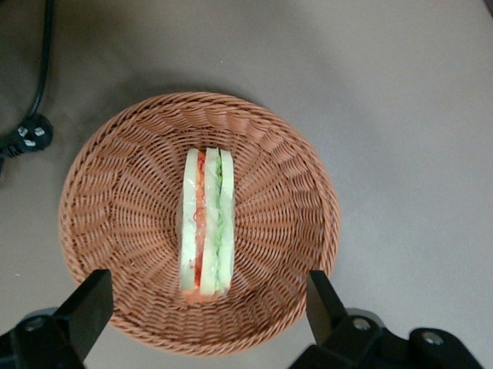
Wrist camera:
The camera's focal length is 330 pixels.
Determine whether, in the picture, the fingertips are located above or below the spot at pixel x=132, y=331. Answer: Above
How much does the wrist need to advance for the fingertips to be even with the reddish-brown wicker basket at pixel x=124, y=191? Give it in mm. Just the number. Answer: 218
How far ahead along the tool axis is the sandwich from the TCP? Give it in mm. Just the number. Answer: 137
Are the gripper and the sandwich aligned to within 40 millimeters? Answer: Yes
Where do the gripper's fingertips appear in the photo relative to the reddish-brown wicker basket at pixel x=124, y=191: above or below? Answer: Below
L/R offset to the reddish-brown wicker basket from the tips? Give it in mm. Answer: 115 left
